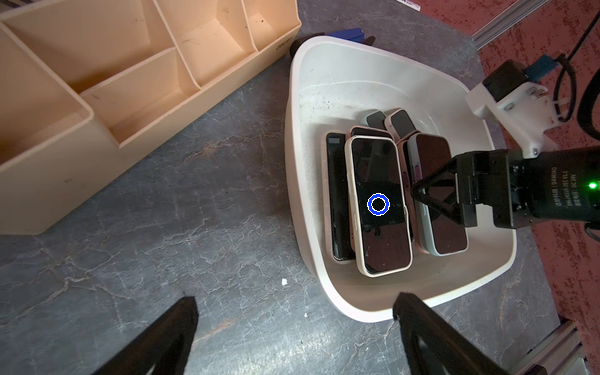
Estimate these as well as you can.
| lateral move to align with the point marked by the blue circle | 9.4 centimetres to the right |
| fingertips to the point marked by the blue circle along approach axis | 14.8 centimetres |
